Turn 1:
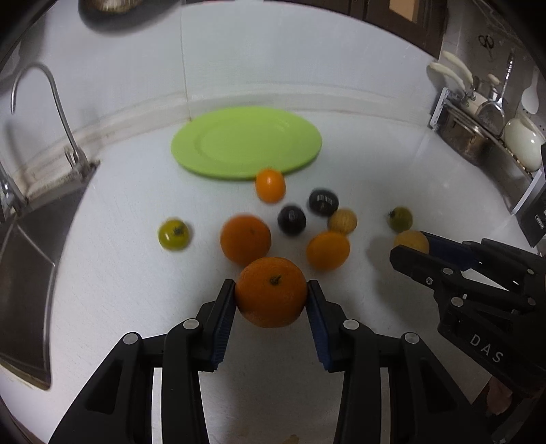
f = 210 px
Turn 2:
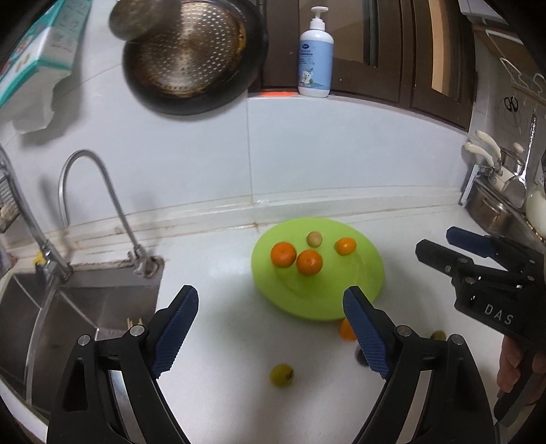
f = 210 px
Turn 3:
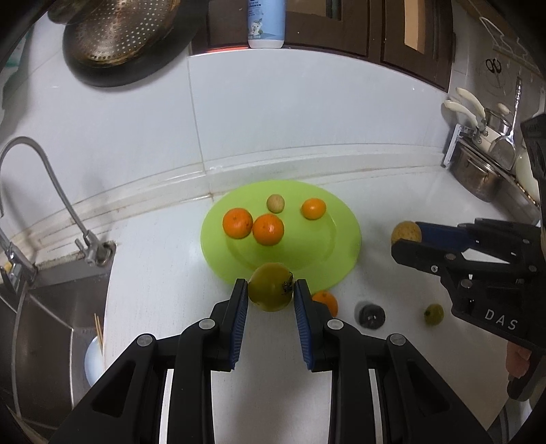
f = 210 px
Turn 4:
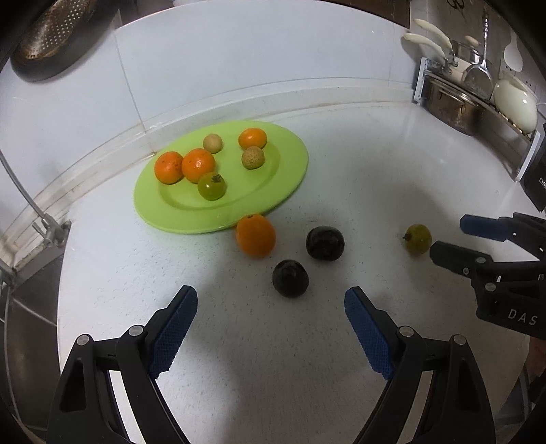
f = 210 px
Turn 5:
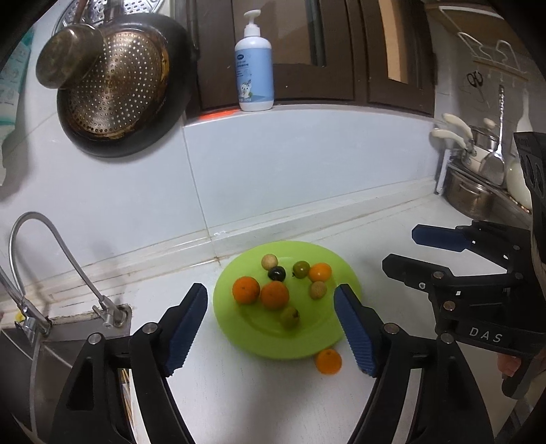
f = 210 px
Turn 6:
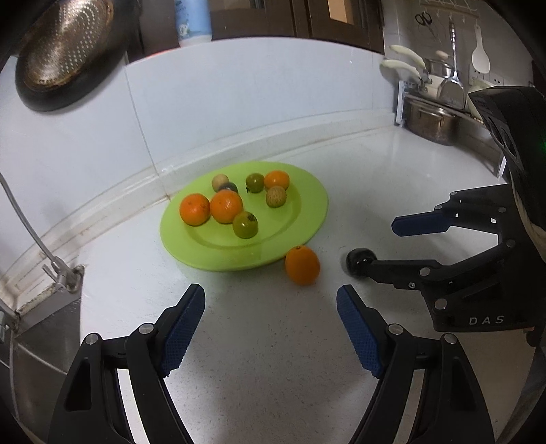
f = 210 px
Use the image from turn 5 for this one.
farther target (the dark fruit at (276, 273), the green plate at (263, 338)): the dark fruit
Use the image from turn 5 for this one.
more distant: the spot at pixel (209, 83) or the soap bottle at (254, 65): the spot at pixel (209, 83)
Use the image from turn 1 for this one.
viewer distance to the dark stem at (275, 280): 9.6 cm
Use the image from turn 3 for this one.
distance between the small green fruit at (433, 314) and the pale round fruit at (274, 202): 26.2 cm
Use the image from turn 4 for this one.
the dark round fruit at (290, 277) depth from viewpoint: 13.8 cm
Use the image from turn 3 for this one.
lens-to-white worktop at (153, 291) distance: 22.7 cm
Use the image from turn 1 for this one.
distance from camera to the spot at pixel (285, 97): 36.0 cm
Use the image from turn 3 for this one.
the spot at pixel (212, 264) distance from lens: 23.4 cm
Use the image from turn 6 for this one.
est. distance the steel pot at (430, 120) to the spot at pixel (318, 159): 42.4 cm
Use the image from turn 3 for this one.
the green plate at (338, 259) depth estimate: 24.3 cm
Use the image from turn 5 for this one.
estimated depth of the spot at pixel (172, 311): 8.5 cm
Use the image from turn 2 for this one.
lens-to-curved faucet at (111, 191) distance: 23.4 cm
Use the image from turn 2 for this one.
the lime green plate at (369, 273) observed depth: 30.3 cm
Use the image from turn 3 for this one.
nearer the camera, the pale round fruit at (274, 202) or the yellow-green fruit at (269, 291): the yellow-green fruit
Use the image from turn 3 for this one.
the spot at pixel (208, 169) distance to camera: 34.0 cm
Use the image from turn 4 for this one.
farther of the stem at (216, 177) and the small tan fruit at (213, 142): the small tan fruit
